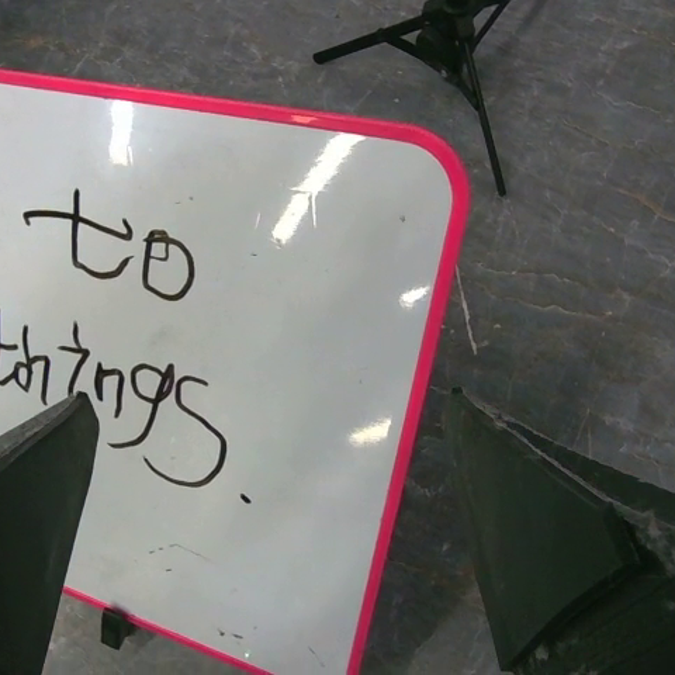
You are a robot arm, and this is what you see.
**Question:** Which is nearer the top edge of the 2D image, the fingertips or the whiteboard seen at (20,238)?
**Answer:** the whiteboard seen at (20,238)

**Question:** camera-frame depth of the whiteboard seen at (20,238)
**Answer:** 0.285 m

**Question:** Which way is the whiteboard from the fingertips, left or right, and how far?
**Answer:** left by 0.119 m

